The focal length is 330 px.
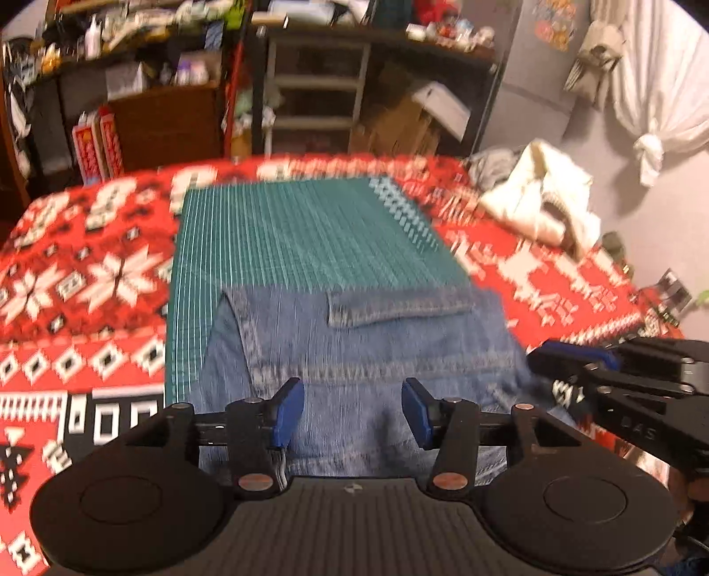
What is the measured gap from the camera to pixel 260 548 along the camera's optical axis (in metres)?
0.041

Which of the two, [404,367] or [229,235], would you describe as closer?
[404,367]

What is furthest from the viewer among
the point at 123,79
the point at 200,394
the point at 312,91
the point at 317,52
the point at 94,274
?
the point at 312,91

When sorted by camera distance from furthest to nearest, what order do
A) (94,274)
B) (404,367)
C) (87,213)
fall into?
(87,213), (94,274), (404,367)

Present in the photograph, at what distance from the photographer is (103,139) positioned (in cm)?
103.1

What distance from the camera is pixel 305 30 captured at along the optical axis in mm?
812

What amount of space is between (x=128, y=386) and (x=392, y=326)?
20.8cm

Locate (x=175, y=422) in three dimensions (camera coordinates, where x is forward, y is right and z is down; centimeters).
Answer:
(7.8, -5.0, 3.2)

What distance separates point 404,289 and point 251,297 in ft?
0.402

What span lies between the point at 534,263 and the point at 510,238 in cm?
5.3

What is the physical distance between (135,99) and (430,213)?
4.311 ft

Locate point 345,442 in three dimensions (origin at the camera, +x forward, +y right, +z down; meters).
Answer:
(0.186, -0.005, 0.080)

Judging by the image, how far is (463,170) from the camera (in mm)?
549

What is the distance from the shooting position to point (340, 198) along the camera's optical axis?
407 millimetres

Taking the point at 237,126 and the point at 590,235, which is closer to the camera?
the point at 590,235

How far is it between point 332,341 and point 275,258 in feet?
0.427

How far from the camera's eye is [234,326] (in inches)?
9.15

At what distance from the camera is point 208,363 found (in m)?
0.209

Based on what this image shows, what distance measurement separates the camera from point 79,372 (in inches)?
7.76

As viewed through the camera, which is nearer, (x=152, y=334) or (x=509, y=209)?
(x=152, y=334)

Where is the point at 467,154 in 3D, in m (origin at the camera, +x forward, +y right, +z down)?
(1.319, 0.513, -0.703)

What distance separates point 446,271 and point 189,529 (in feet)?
1.086

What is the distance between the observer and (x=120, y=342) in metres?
0.225
